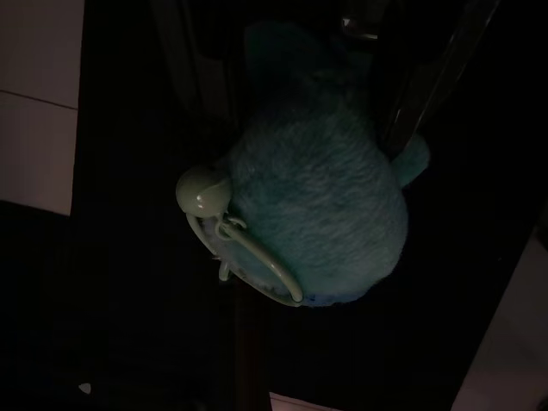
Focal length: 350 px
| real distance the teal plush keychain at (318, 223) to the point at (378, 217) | 0.7 inches |
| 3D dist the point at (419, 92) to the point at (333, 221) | 1.4 inches |
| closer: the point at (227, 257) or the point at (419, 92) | the point at (419, 92) |
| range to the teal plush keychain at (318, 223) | 3.4 inches |
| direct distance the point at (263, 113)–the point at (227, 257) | 1.8 inches |
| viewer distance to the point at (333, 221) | 3.4 inches |
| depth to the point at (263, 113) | 3.2 inches |
